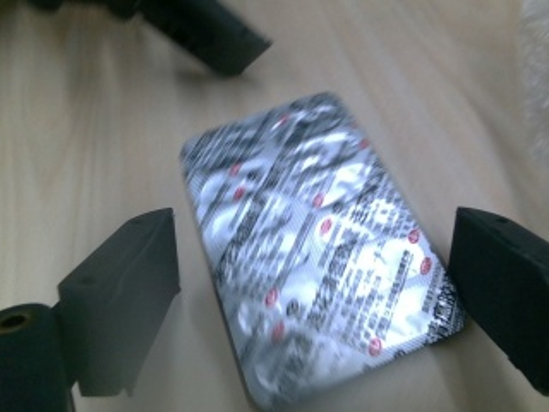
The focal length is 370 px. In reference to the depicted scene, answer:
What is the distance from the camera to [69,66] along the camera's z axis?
0.539 ft

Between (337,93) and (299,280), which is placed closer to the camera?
(299,280)

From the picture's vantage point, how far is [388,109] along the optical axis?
135 mm

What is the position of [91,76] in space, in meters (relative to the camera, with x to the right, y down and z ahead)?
(-0.078, -0.055, 0.160)

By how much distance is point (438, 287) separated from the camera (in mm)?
89

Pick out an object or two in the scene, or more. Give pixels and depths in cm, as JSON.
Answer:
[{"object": "silver foil blister pack", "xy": [321, 284], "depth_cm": 10.4}]

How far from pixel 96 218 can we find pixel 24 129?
0.189 feet

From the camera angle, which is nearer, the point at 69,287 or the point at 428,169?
the point at 69,287

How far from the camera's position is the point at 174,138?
0.455ft

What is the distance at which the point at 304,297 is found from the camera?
0.103 meters

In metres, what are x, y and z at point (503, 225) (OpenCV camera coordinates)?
(0.048, 0.004, 0.076)

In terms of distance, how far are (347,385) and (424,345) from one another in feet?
0.075

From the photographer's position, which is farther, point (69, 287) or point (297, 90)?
point (297, 90)

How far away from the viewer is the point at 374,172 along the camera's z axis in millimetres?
118

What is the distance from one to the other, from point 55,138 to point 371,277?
0.421ft

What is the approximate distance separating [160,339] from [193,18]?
0.330ft

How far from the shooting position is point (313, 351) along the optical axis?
97 millimetres

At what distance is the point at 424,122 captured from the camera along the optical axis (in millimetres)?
130
